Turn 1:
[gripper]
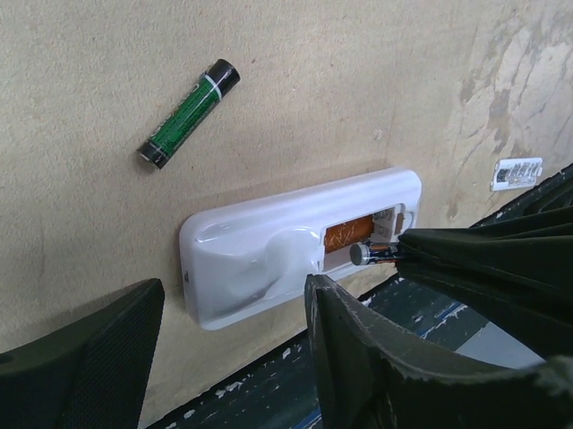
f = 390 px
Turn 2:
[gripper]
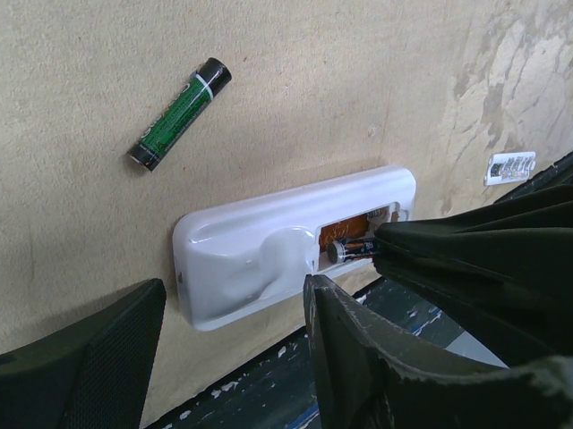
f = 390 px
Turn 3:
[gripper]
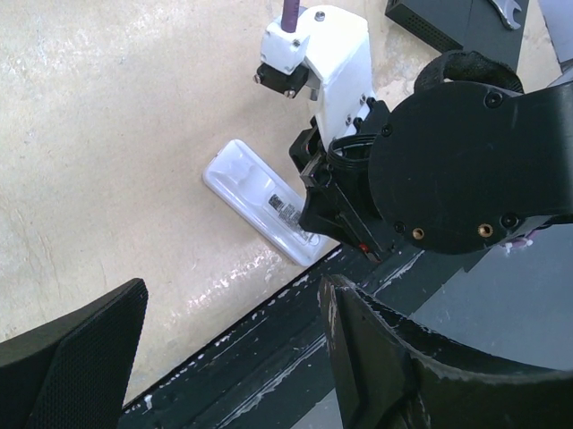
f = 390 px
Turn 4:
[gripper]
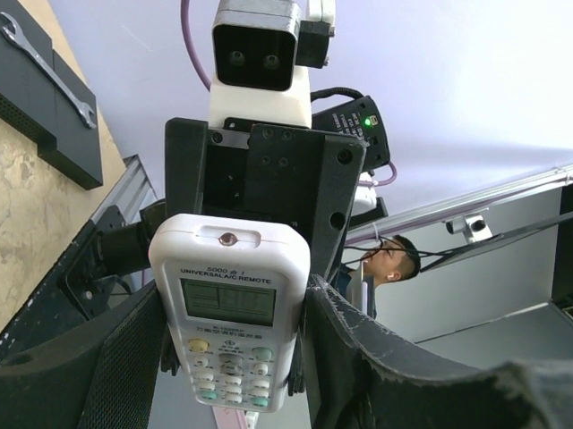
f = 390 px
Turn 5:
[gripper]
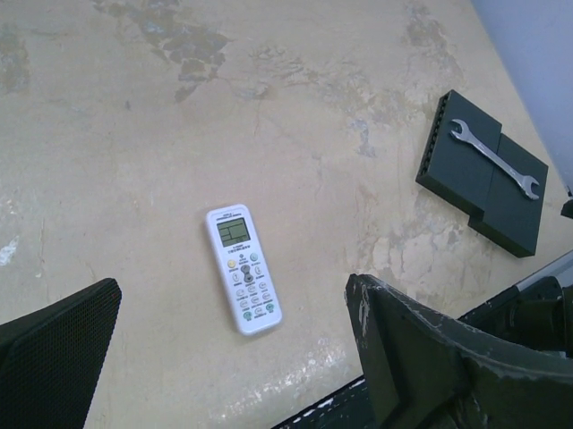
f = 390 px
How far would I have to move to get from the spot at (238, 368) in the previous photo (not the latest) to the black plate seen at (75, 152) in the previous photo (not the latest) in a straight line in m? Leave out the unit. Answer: 0.422
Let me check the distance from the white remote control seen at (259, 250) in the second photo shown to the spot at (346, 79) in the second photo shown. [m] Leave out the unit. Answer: 0.088
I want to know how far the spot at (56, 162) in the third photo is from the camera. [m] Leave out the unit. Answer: 0.274
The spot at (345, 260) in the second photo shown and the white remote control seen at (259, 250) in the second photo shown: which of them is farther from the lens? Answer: spot at (345, 260) in the second photo shown
